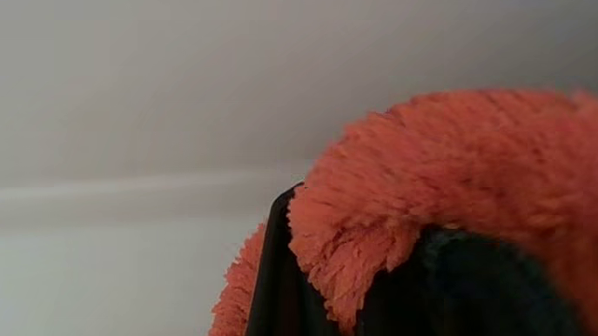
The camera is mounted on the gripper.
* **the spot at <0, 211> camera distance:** 152 millimeters
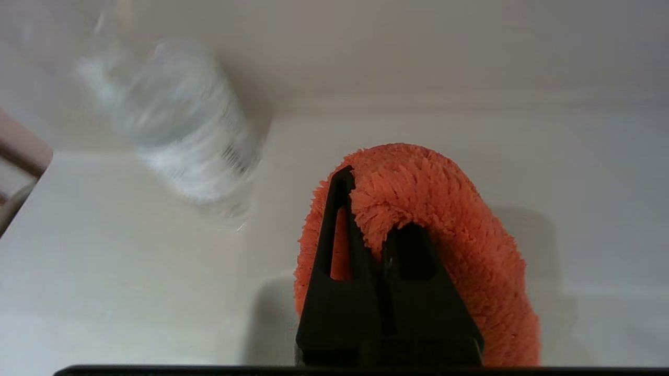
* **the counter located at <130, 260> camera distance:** 269 millimeters
